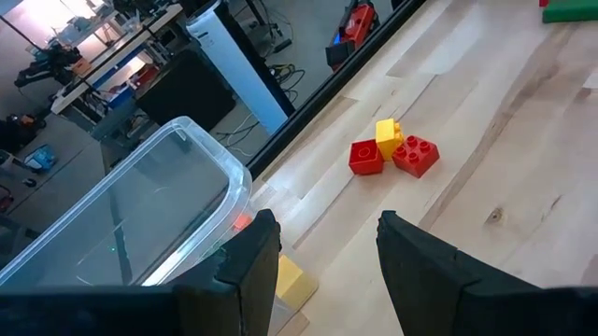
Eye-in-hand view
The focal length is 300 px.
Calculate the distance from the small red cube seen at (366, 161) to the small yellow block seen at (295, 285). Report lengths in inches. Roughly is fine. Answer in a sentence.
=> The direct distance between the small red cube seen at (366, 161) and the small yellow block seen at (295, 285) works out to 6 inches.
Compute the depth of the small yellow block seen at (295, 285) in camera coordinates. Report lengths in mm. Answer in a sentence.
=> The small yellow block seen at (295, 285) appears at a camera distance of 265 millimeters.
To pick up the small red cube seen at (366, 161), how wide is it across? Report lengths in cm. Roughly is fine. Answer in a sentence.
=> The estimated width of the small red cube seen at (366, 161) is 3 centimeters.
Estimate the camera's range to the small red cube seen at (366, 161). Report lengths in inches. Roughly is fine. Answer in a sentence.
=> The small red cube seen at (366, 161) lies at roughly 12 inches from the camera.
